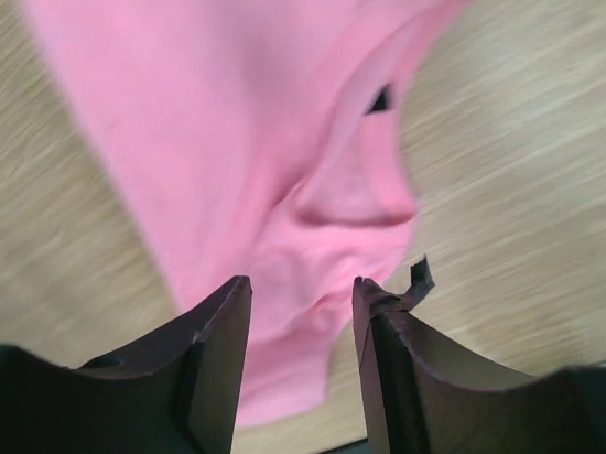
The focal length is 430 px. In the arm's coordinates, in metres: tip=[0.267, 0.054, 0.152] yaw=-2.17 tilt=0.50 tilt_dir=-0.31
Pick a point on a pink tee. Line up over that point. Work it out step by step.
Pink tee: at (222, 92)
Spot straight below the gripper: (339, 179)
Gap right in the image: about -0.075 m
Gap up in the image: about 0.054 m
Image right, in the arm's axes = (cos(yaw), sin(yaw)) = (cos(-2.17), sin(-2.17)) = (-0.564, -0.826)
Image up, in the arm's axes = (-sin(yaw), cos(yaw)) = (0.826, -0.564)
Move = gap right * image right + gap up * image up = -0.075 * (-0.564, -0.826) + 0.054 * (0.826, -0.564) = (0.087, 0.031) m
Target = tip + move = (0.267, 0.054) + (0.087, 0.031) = (0.354, 0.085) m
Length of the move = sqrt(0.087^2 + 0.031^2) = 0.092 m
Lined up to begin with (within 0.02 m)? 0.092 >= 0.02, so no
